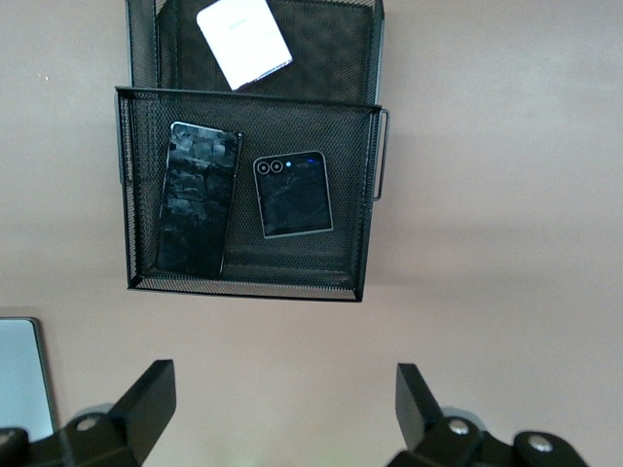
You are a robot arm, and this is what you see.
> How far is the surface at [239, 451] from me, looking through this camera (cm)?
62.4 centimeters.
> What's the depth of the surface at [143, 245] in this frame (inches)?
Approximately 16.0 inches.
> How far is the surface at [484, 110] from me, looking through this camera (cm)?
It's roughly 50.0 centimeters from the lens.
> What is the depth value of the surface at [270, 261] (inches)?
That's 20.8 inches.
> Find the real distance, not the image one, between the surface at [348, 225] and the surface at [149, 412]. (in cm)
Looks like 39.0 centimeters.
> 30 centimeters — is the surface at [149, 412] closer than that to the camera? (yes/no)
Yes
